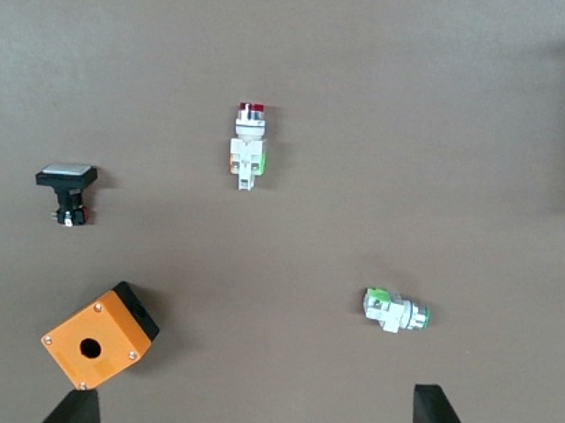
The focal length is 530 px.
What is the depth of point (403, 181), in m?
0.536
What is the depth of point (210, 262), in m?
0.565
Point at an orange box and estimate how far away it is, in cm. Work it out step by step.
Location: (100, 337)
Opposite edges: (82, 309), (124, 370)
Span in the image = √((124 − 82)² + (370 − 309)²) = 74 px
Real span ≈ 7.3 cm
Distance = focal length × real span / span in the image = 530 × 7.3 / 74 = 52.3 cm
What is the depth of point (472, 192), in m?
0.534
